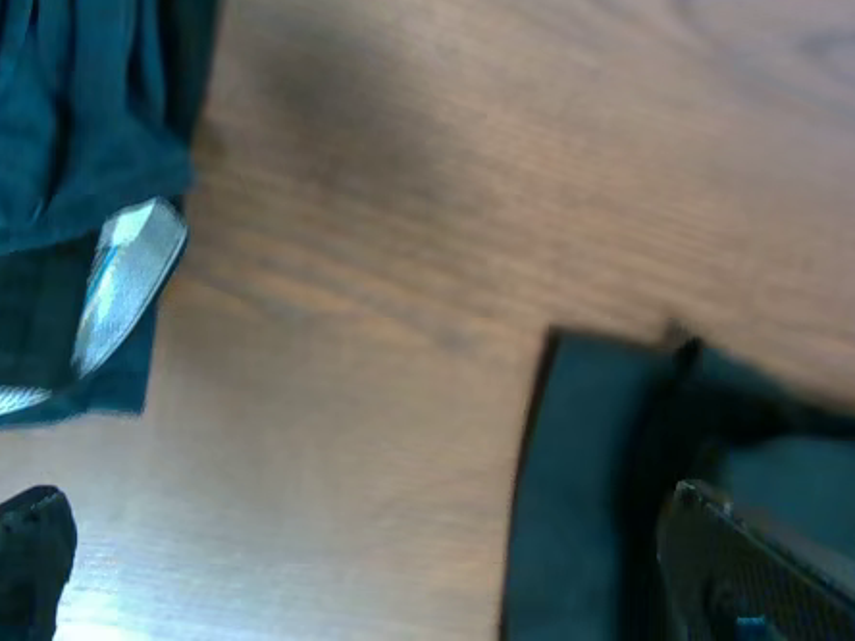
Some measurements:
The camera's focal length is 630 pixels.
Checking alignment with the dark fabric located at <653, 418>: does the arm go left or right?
right
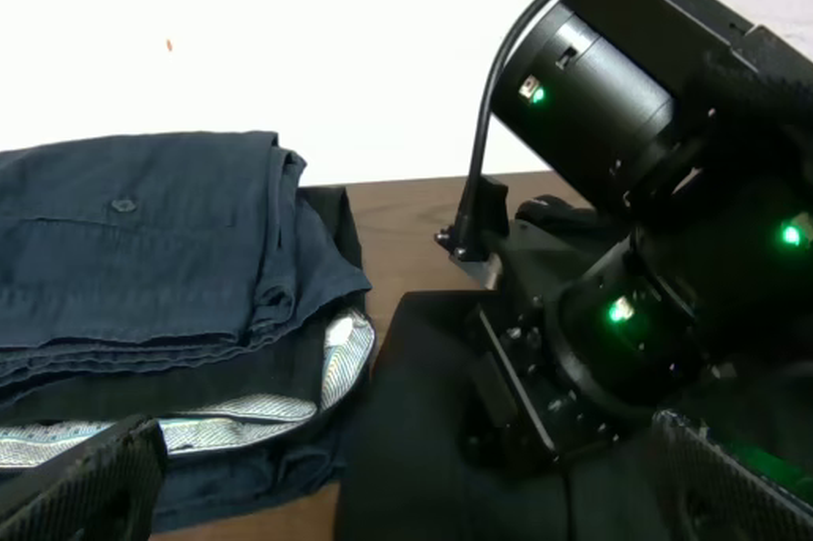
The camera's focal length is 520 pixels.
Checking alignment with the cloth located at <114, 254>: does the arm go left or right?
left
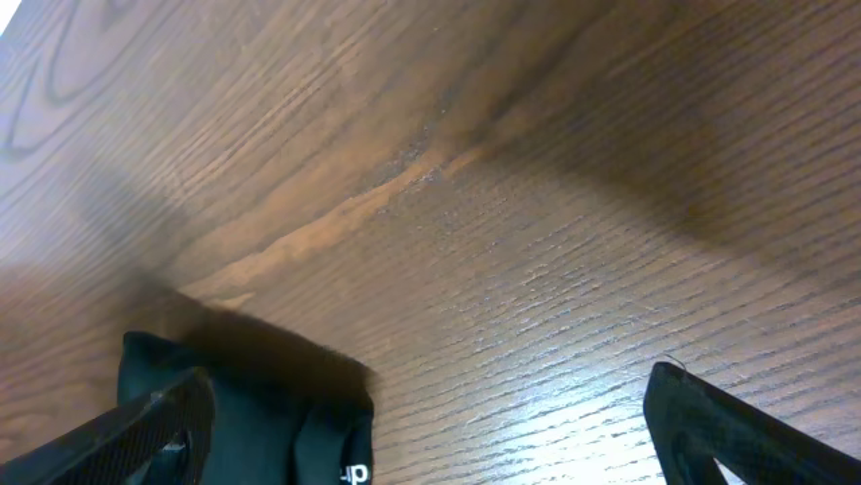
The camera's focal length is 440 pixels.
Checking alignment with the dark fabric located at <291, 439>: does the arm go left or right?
left
